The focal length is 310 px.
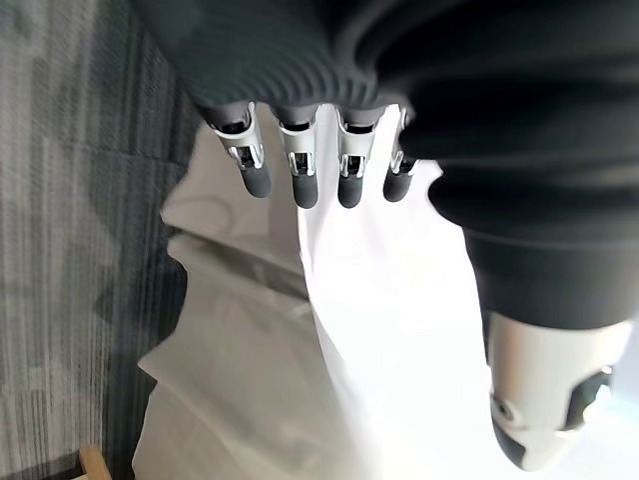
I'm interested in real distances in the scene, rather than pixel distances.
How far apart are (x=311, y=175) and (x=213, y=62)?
9.6 cm

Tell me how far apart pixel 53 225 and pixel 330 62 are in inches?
24.59

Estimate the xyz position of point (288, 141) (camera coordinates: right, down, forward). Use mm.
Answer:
(-18, -53, 142)

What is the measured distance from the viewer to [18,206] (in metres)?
0.468

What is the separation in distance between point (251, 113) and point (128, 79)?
55.4 cm

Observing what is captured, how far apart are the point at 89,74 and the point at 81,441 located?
69.6cm

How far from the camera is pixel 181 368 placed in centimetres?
45.5

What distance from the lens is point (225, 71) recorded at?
0.237 feet

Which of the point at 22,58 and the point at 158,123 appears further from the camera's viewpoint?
the point at 158,123

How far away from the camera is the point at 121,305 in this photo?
0.613 metres

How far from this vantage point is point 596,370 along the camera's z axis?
6.1cm

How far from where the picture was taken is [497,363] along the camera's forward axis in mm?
73

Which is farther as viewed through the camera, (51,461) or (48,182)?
(51,461)

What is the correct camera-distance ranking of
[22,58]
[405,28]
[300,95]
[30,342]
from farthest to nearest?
[30,342] > [22,58] > [300,95] > [405,28]

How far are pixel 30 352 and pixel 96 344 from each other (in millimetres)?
96

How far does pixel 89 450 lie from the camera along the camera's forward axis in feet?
2.113

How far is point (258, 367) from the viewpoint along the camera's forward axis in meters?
0.379

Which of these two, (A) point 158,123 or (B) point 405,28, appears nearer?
(B) point 405,28

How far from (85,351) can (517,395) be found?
2.432ft

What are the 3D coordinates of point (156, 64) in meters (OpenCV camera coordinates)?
(-0.291, -0.331, 0.535)

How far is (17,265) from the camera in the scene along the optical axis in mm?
490

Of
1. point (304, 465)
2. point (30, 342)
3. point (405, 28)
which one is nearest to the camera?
point (405, 28)

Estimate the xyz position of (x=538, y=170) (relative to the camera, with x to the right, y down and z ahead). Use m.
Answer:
(0.033, -0.014, 0.050)
